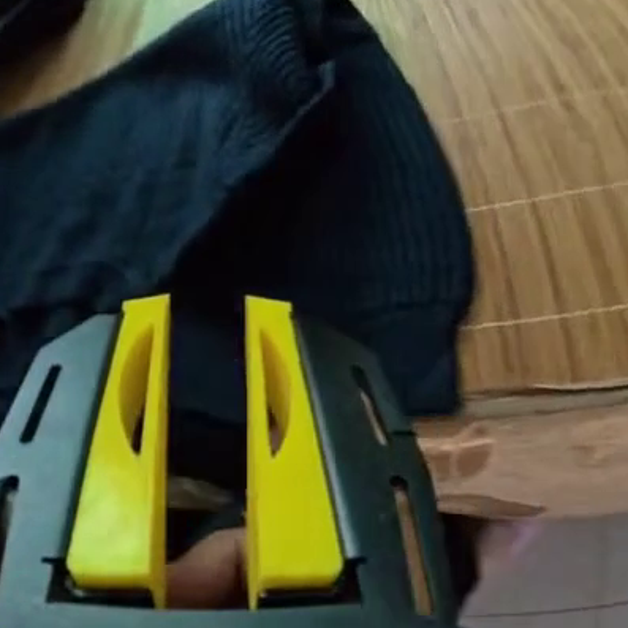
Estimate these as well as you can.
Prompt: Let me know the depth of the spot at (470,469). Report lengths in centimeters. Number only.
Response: 20

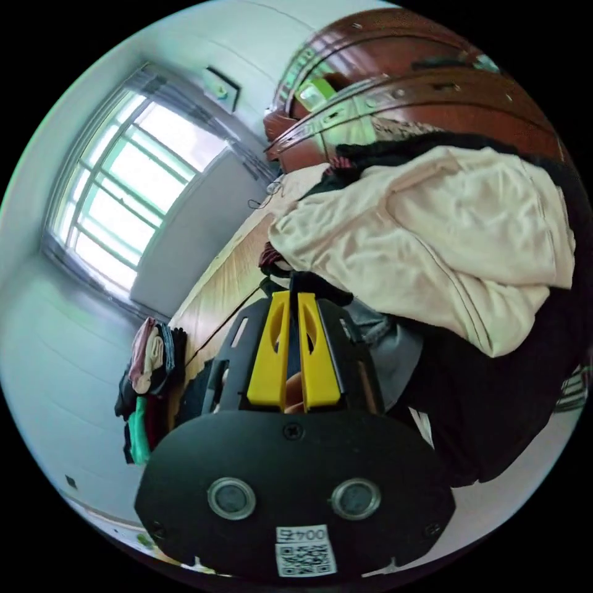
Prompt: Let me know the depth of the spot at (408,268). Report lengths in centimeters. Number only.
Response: 21

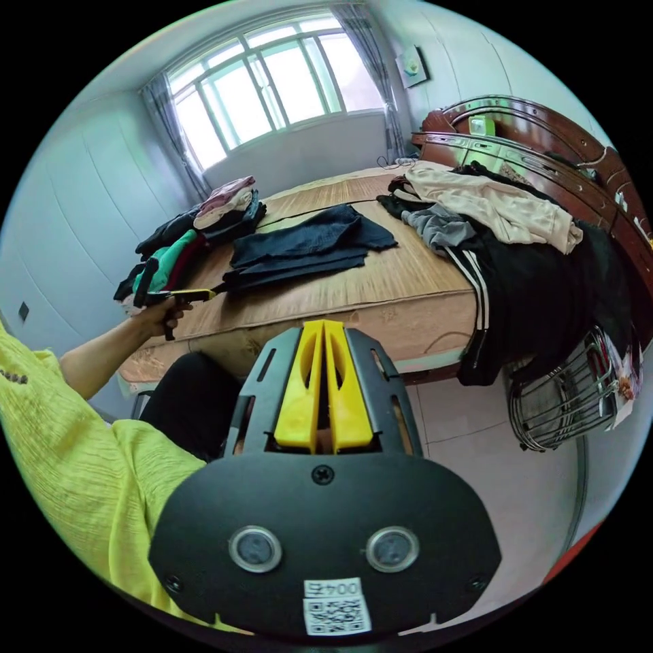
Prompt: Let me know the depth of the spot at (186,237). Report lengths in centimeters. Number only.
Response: 68

